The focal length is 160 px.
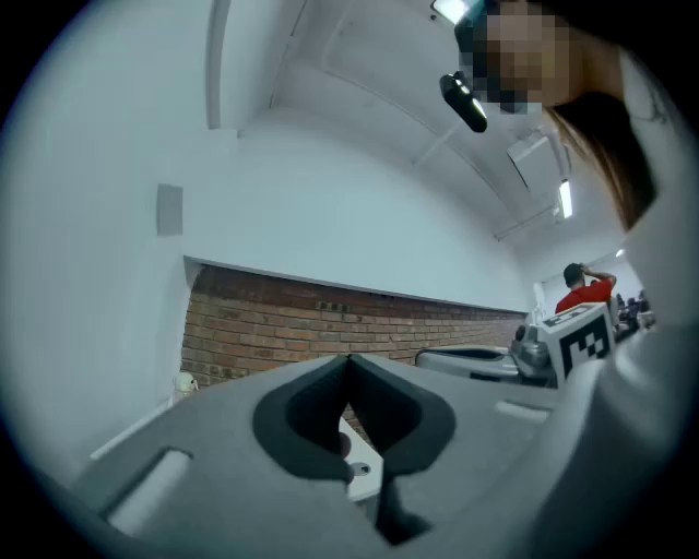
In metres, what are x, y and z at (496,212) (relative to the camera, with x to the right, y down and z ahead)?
(2.816, -1.229, 2.399)

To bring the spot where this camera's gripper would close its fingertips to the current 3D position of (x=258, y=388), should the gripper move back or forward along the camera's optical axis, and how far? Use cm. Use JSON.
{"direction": "back", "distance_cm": 4.9}

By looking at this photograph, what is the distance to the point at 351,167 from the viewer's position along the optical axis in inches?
48.09

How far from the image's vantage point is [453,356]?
0.454 ft

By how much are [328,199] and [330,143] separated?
697 millimetres

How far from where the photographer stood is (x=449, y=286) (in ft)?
4.348

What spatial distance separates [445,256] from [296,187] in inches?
54.53

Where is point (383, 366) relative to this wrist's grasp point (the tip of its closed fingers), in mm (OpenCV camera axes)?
(12, -2, -24)

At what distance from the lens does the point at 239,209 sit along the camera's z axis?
74.4 centimetres

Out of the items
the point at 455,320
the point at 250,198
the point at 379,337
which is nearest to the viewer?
the point at 250,198

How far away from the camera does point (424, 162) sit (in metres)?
1.839

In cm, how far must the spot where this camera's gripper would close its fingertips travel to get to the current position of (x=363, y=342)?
95.1

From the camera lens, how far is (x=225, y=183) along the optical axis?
734mm

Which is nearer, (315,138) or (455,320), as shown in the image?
(315,138)

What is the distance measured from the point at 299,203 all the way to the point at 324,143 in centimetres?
76.8

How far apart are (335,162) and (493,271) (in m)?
2.553

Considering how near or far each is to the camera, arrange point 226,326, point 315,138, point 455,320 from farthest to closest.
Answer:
point 455,320
point 315,138
point 226,326

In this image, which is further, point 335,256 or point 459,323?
point 459,323

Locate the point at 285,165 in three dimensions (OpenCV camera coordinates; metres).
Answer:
(-0.418, -0.748, 0.945)

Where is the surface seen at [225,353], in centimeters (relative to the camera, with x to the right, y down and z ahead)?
(-60.3, 37.7, 66.1)

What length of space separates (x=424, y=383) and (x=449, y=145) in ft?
8.152

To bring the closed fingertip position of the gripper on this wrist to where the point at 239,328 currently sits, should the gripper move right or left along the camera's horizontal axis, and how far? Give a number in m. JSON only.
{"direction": "left", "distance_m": 0.555}

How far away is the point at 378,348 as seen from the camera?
1.017 m

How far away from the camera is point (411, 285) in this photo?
1.110 m

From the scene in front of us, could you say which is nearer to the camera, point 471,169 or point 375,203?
point 375,203

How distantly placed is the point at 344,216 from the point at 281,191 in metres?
0.420

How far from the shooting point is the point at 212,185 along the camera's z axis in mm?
692
